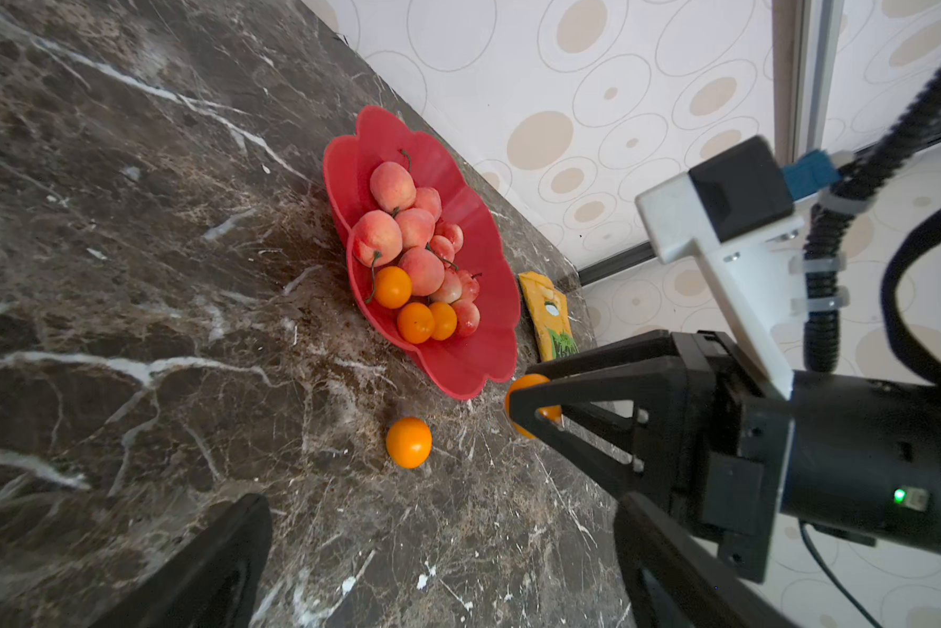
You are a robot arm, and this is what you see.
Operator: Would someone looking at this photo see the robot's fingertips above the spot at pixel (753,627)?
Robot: yes
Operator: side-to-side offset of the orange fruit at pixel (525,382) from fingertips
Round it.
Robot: 0.05 m to the right
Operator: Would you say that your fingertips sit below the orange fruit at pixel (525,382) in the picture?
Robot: yes
